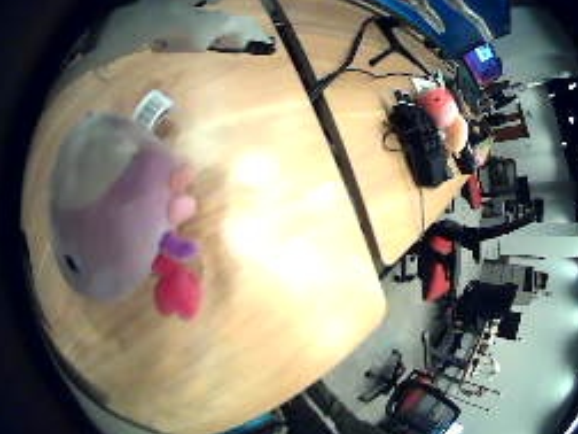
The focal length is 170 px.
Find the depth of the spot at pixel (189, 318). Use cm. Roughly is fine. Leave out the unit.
10
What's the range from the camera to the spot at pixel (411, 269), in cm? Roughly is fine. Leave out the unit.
135
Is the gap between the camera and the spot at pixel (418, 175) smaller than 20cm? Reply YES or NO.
NO
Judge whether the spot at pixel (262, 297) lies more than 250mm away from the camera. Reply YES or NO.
NO
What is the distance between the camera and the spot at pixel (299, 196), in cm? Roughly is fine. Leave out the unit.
18
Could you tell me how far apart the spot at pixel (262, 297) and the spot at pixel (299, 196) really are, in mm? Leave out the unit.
109
